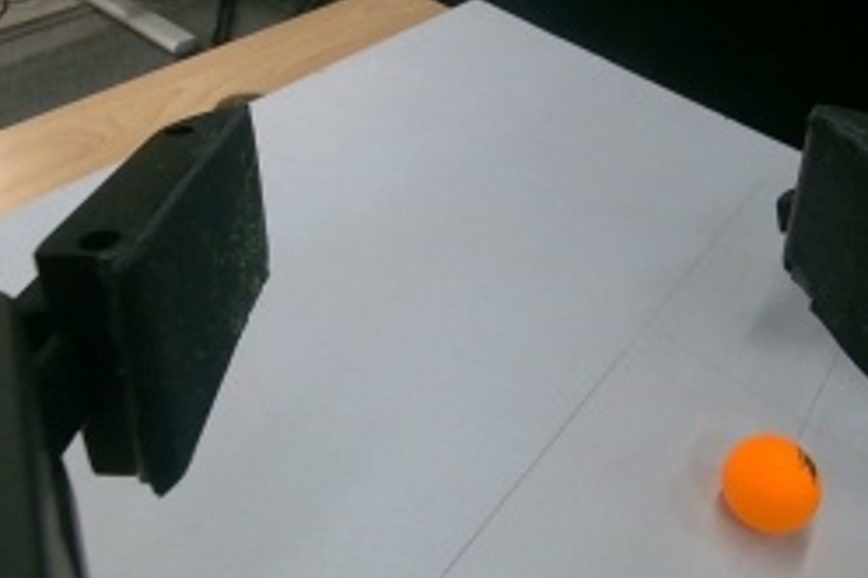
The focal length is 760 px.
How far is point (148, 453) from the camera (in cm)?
8.0
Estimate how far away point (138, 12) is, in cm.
187.2
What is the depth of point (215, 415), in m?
0.33
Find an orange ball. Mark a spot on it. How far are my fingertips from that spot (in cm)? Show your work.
Where the fingertips would meet: at (512, 188), depth ≈ 10.8 cm
Orange ball: at (771, 474), depth ≈ 31.2 cm
Forward = object depth - fingertip depth = 31.2 - 10.8 = 20.4 cm
Right of the fingertips ≈ 11.6 cm
Down from the fingertips ≈ 10.9 cm
Distance = √(forward² + right² + down²) = √(20.4² + 11.6² + 10.9²) = 25.9 cm
